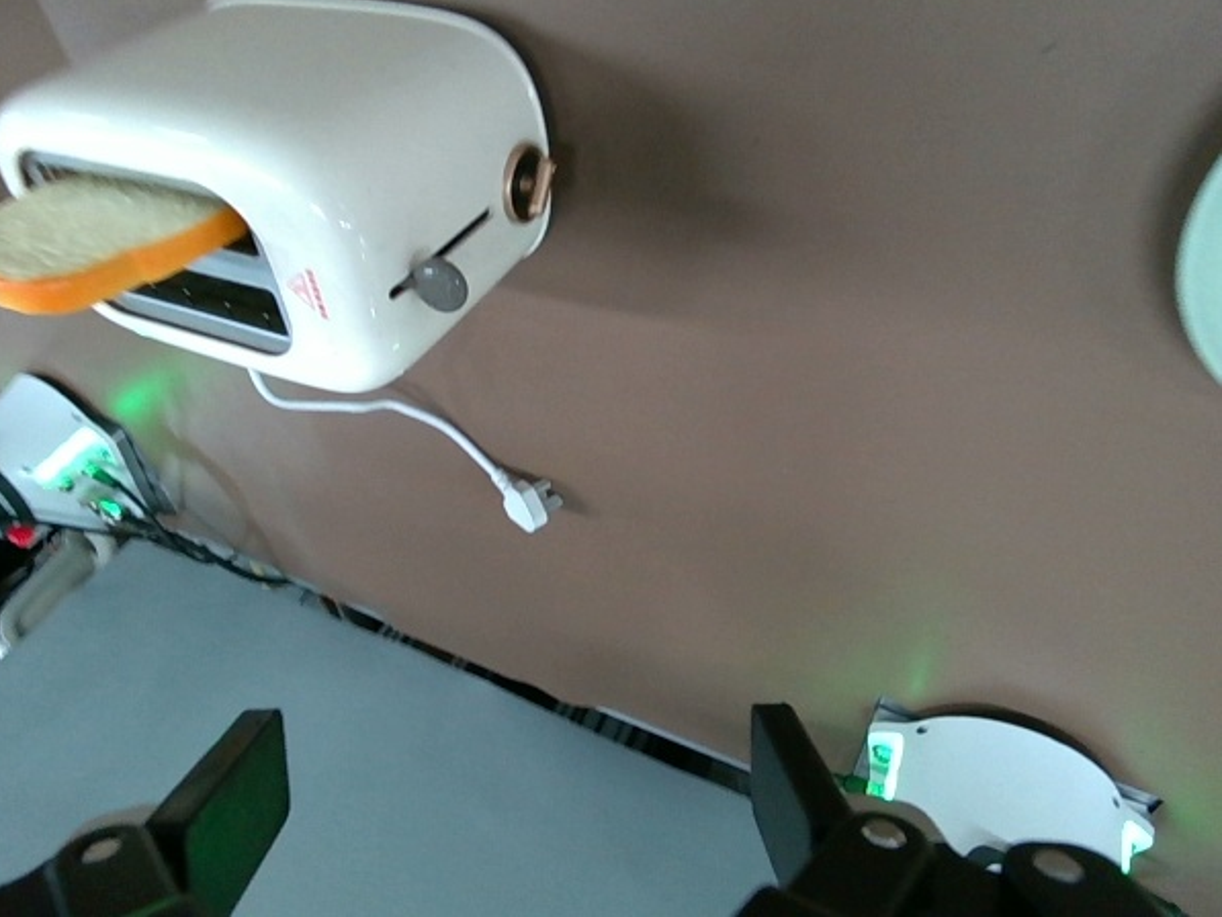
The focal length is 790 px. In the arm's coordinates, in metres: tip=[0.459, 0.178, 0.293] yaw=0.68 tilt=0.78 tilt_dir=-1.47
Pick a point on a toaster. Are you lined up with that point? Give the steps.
Toaster: pixel (353, 129)
Spot straight below the gripper: (868, 131)
Error right in the image ≈ -0.176 m
Error up in the image ≈ 0.019 m
Image right, in the arm's axes = (cos(yaw), sin(yaw)) = (cos(0.68), sin(0.68)) = (0.778, 0.629)
Image up, in the arm's axes = (-sin(yaw), cos(yaw)) = (-0.629, 0.778)
Move = error right * image right + error up * image up = -0.176 * (0.778, 0.629) + 0.019 * (-0.629, 0.778) = (-0.149, -0.096) m
New position = tip + move = (0.459, 0.178) + (-0.149, -0.096) = (0.310, 0.082) m
Length of the move = sqrt((-0.149)^2 + (-0.096)^2) = 0.177 m
Lined up (within 0.02 m)? 0.177 >= 0.02, so no
